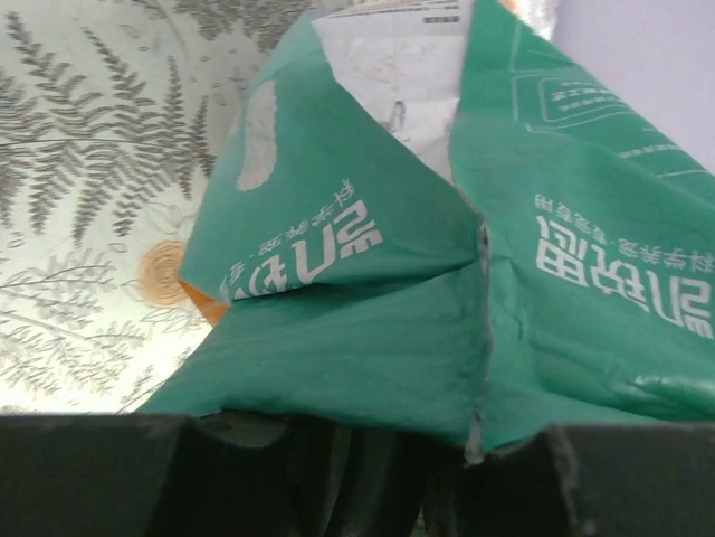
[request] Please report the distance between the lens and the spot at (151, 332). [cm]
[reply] 28.7
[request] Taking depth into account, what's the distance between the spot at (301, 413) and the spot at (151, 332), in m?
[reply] 0.238
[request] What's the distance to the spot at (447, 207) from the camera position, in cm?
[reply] 10.0
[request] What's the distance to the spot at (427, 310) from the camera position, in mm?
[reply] 85
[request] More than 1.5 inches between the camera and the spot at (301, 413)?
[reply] yes
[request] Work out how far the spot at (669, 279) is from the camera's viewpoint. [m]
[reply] 0.110
